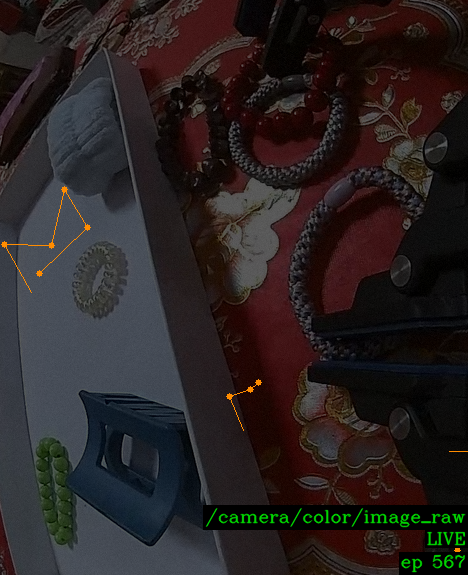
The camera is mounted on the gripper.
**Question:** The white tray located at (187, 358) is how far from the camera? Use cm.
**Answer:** 13 cm

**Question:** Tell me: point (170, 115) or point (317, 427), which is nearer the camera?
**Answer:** Point (317, 427)

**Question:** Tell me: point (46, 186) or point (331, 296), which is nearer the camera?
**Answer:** Point (331, 296)

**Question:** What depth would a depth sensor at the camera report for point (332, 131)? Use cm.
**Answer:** 14 cm

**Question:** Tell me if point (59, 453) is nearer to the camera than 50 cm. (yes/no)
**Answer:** Yes

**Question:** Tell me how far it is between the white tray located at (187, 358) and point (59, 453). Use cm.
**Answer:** 15 cm

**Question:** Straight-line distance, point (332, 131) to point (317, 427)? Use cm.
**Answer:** 11 cm

